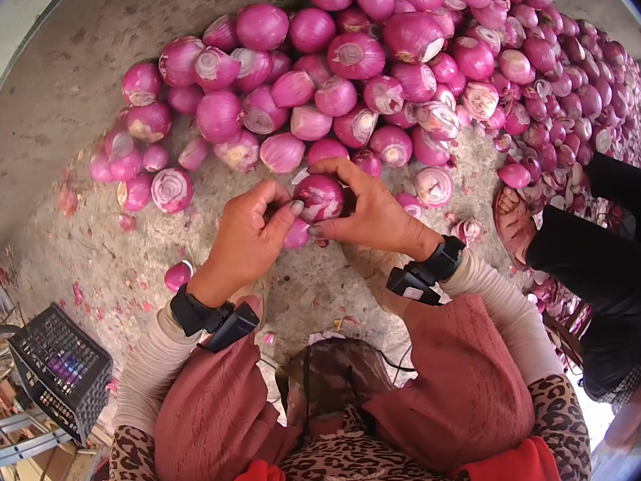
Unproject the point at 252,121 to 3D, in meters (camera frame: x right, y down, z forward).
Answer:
(-0.109, -0.194, 0.380)

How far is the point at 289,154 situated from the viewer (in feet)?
1.378

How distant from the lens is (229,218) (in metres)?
0.233

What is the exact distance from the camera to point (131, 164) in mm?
358

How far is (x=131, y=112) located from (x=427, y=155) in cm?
54.0

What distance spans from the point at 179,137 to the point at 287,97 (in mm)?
242

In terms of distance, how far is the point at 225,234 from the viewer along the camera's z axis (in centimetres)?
23.5

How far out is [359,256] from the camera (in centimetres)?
47.4

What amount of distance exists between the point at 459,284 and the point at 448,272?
20 mm

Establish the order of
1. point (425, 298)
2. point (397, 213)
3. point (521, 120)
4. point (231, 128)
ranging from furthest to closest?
point (521, 120) → point (231, 128) → point (425, 298) → point (397, 213)

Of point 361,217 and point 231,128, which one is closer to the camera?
point 361,217

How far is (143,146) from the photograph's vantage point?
41.7 cm

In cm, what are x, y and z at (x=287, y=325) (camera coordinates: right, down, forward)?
(-7.5, 19.5, 56.4)

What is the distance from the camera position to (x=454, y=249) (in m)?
0.266

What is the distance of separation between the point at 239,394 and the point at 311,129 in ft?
1.252

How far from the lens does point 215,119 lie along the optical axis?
12.45 inches

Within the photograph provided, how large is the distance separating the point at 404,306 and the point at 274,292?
0.271m

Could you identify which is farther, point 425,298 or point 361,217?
point 425,298

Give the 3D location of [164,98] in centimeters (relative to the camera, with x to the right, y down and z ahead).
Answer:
(-27.7, -25.2, 34.7)

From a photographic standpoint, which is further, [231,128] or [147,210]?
[147,210]

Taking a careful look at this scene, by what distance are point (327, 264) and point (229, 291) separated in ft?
1.010

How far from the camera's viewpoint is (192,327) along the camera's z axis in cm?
21.9

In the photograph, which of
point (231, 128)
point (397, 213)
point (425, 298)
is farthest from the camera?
point (231, 128)
